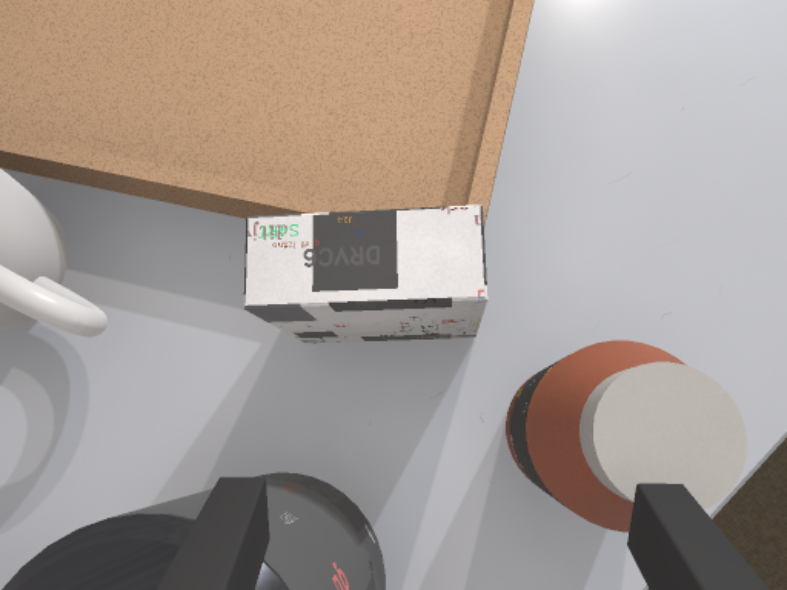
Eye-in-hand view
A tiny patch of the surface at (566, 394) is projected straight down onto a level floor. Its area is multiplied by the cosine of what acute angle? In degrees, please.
62
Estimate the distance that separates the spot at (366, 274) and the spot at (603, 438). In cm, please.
7.1
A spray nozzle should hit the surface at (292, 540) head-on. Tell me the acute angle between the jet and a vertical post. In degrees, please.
90
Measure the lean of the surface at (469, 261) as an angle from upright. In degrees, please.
90
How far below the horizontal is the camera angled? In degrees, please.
77
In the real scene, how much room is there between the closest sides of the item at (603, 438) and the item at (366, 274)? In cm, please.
2.4
